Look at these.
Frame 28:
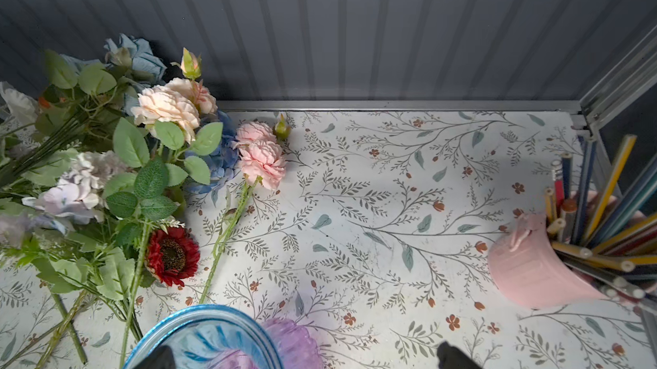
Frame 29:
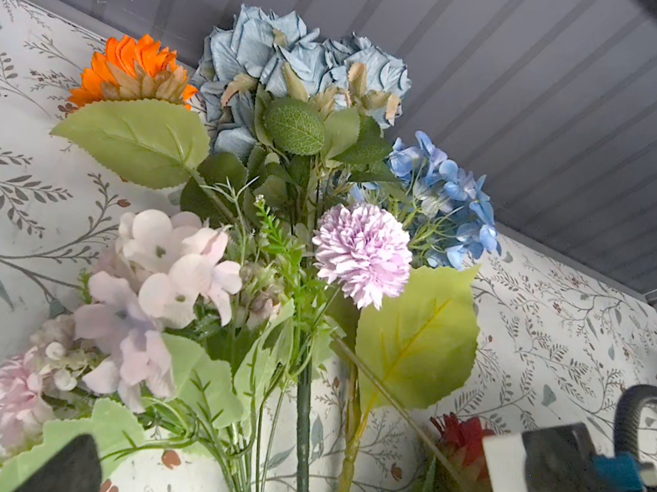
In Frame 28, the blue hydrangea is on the left.
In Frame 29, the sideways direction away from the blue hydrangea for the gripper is left.
